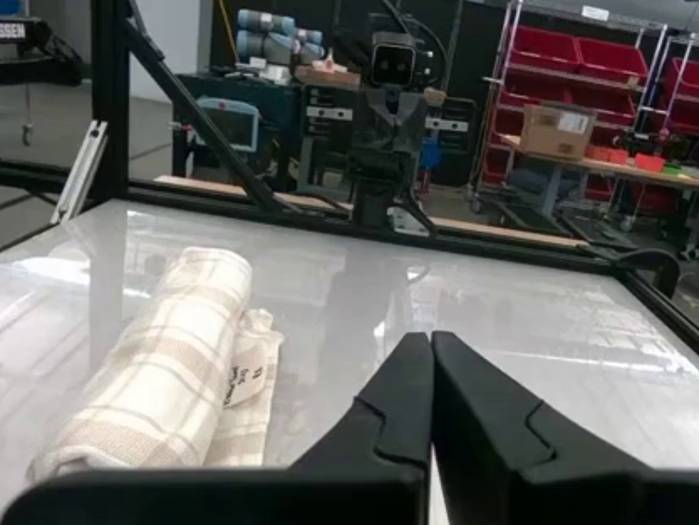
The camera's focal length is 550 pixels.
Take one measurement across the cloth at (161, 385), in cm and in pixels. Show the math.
Actual size ≈ 7.2 cm
Edges: (112, 351), (216, 424)
Size in the image = sqrt((216 - 112)^2 + (424 - 351)^2) = 127 px
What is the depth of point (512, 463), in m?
0.06
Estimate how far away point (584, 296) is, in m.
0.67
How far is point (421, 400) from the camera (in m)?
0.08
